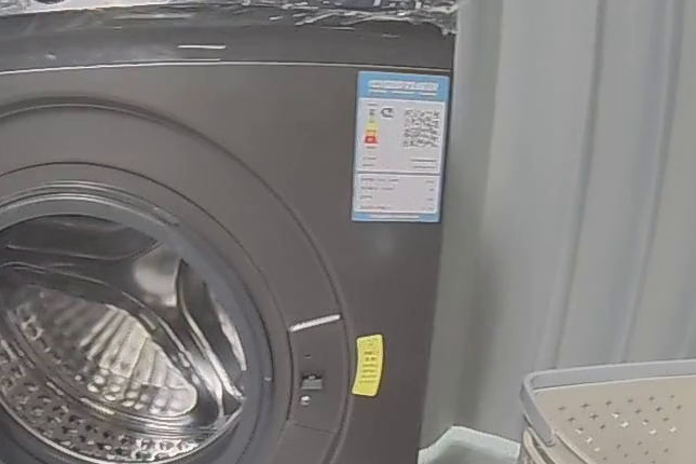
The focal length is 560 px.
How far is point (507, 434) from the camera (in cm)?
117.1
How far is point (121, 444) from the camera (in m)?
0.62
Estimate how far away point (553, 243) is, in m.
1.02
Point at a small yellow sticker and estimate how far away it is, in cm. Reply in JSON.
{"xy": [368, 345], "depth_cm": 45.4}
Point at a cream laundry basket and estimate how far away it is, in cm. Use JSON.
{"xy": [599, 426], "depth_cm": 77.6}
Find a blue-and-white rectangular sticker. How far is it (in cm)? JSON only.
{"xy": [397, 162], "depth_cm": 40.9}
